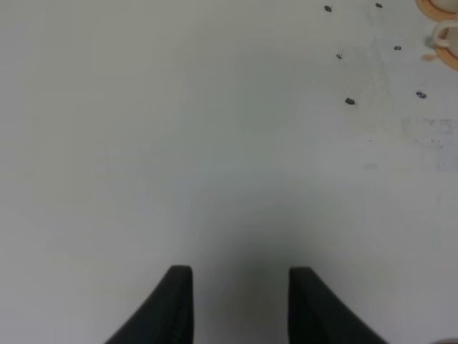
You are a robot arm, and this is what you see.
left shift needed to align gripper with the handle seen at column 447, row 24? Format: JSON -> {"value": false}
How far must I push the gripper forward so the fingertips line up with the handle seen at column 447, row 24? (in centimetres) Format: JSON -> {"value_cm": 34.8}
